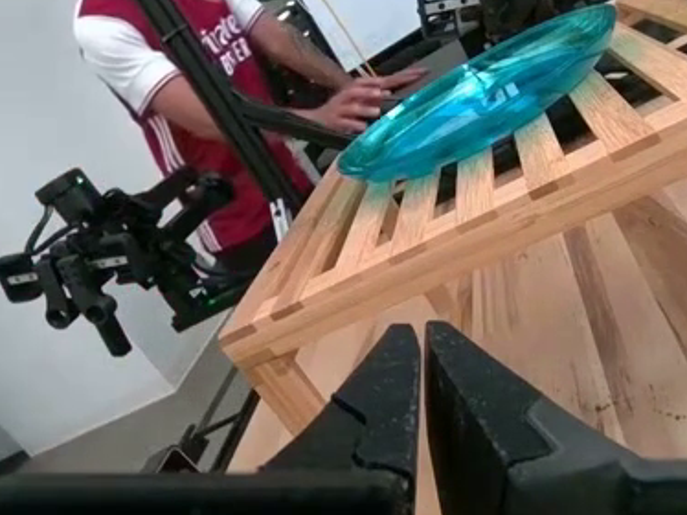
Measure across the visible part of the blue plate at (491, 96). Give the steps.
Actual span: about 13.2 cm
Opposite edges: (349, 175), (612, 29)
Span in pixels = sqrt((612 - 349)^2 + (175 - 29)^2) = 301 px
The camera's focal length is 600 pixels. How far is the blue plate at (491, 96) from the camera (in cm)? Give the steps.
Distance from the camera = focal length * actual span / span in pixels = 600 * 13.2 / 301 = 26.3 cm
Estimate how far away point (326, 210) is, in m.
0.333
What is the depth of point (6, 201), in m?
3.012
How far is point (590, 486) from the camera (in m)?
0.044
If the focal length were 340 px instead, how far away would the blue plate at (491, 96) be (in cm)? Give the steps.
Distance from the camera = focal length * actual span / span in pixels = 340 * 13.2 / 301 = 14.9 cm
